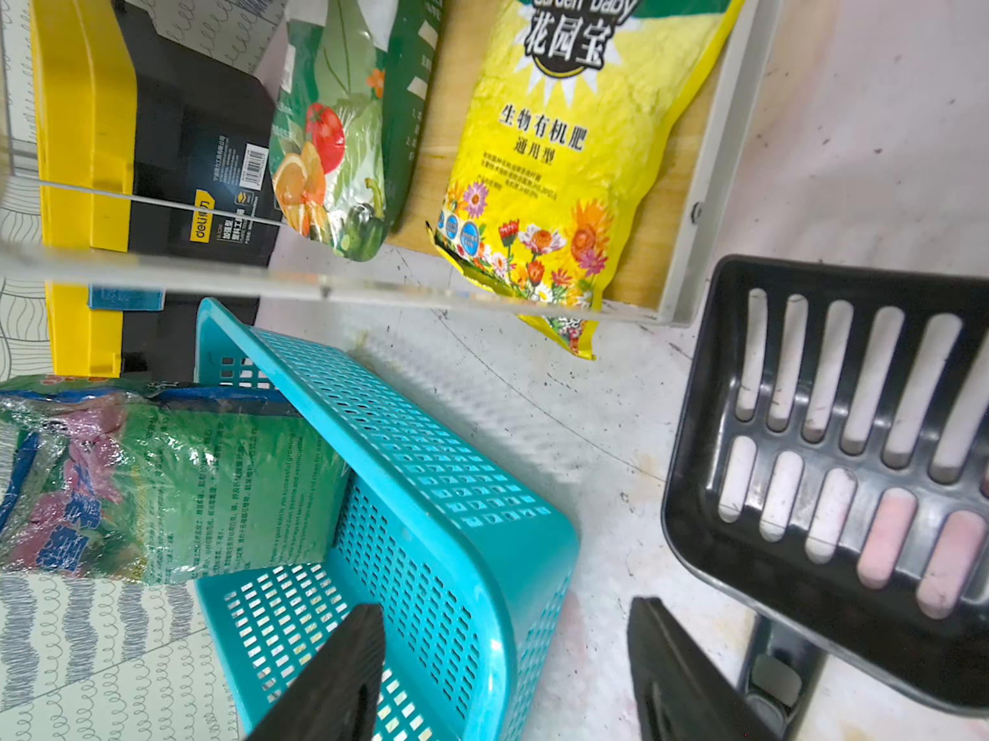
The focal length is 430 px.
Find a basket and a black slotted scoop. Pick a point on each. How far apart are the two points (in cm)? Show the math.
Basket: pixel (453, 548), depth ≈ 14.4 cm
Black slotted scoop: pixel (895, 486), depth ≈ 14.4 cm
Gap in the image plane ≈ 14.9 cm
Depth gap = 14.4 - 14.4 = 0.0 cm
Total distance = sqrt(gap in the image plane^2 + depth gap^2) = sqrt(14.9^2 + 0.0^2) = 14.9 cm
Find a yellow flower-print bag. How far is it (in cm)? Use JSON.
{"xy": [594, 71], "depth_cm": 15.2}
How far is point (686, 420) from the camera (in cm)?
16.7
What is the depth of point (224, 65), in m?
0.452
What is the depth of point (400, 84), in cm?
21.8
